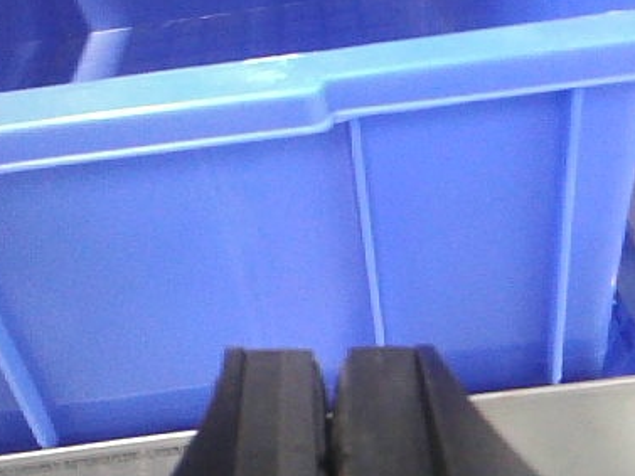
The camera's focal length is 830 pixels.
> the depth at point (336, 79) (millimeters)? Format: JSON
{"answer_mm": 238}
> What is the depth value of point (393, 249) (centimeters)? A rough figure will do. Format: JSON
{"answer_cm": 29}
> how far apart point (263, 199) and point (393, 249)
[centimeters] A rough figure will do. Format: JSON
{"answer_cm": 5}
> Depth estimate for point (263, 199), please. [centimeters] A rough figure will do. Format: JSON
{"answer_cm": 27}
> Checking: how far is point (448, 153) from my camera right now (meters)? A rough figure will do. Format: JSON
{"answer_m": 0.26}
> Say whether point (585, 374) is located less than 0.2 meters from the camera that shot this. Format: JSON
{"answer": false}
